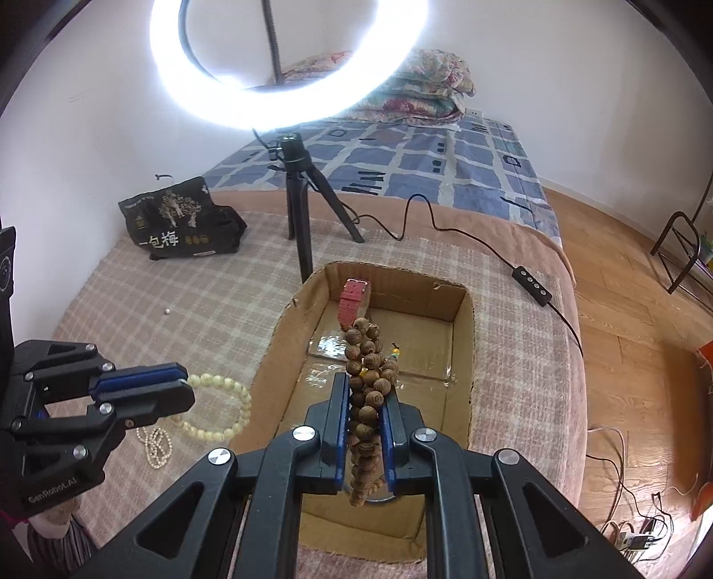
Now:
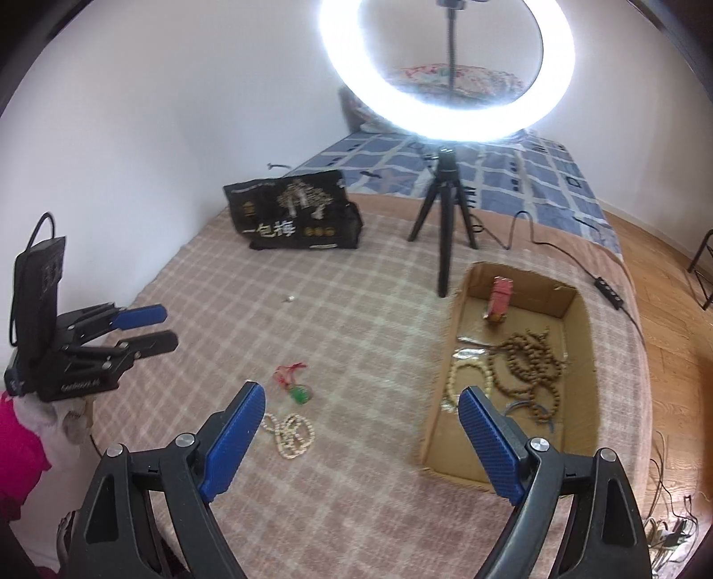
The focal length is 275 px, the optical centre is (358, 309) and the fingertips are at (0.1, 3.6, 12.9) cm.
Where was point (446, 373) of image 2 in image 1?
[288, 390]
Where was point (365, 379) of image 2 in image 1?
[214, 395]
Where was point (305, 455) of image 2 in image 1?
[166, 466]
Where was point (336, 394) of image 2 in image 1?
[190, 410]
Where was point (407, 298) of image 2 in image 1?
[268, 306]
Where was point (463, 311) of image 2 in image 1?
[320, 318]
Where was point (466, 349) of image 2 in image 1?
[315, 363]
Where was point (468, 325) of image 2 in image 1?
[323, 335]
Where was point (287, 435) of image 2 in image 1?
[153, 446]
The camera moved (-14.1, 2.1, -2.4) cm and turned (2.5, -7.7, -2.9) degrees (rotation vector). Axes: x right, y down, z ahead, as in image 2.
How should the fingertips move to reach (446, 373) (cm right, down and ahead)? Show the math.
In image 1: (288, 390)
Lens distortion: too large to triangulate
Depth by eye ~ 27.6 cm
Right of the camera ~ 9.4 cm
Down from the camera ~ 6.8 cm
Offset = (right, down, depth) - fingertips = (9.4, 6.8, 27.6) - (0.1, 3.6, 12.9) = (9.3, 3.2, 14.7) cm
Between the fingers? no
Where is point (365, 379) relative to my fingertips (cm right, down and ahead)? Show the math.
In image 1: (214, 395)
Lens distortion: too large to triangulate
Depth by eye ~ 31.3 cm
Right of the camera = (x - centre x) * depth / focal length = (365 - 358) * 31.3 / 275 = 0.8 cm
Down from the camera = (y - centre y) * depth / focal length = (379 - 309) * 31.3 / 275 = 8.0 cm
Offset = (right, down, depth) - fingertips = (0.8, 8.0, 31.3) - (0.1, 3.6, 12.9) = (0.7, 4.4, 18.4) cm
Between the fingers? no
